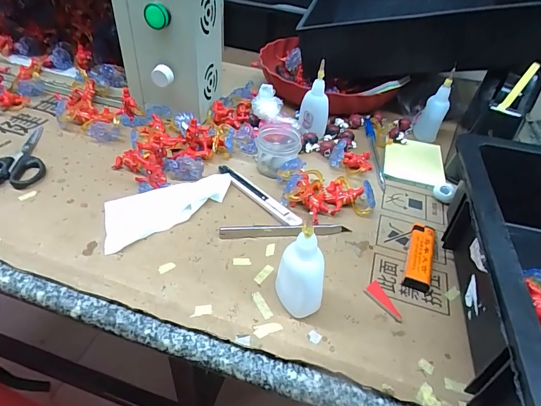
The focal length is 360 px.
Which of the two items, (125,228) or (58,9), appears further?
(58,9)

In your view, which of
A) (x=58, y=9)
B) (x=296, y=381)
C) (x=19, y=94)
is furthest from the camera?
(x=58, y=9)

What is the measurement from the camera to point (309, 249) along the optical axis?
0.26 m

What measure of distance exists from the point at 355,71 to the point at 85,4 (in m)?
0.53

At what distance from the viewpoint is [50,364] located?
0.86m

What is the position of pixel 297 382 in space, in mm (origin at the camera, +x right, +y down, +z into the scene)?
(20, 135, 270)

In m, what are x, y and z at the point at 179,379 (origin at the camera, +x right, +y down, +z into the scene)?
(-0.205, 0.396, 0.808)

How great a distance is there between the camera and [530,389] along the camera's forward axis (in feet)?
0.58

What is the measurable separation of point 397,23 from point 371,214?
0.931 ft

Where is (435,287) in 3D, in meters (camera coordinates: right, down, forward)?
(0.154, 0.079, 0.334)

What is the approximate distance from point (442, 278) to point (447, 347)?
0.07m

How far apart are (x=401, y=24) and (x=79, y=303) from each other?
0.52 meters

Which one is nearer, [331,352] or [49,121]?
[331,352]

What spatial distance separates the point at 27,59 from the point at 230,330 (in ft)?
2.02

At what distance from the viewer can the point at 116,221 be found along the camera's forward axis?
0.36m

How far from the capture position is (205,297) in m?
0.31

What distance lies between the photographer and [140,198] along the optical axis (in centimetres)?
38.5

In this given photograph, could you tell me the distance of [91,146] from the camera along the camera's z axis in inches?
18.58

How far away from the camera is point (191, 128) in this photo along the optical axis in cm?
44.0

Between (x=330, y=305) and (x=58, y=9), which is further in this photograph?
(x=58, y=9)

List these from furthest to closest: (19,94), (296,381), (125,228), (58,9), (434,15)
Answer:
(58,9) → (19,94) → (434,15) → (125,228) → (296,381)

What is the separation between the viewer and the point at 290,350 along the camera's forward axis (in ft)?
0.91

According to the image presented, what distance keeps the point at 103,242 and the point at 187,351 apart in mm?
139
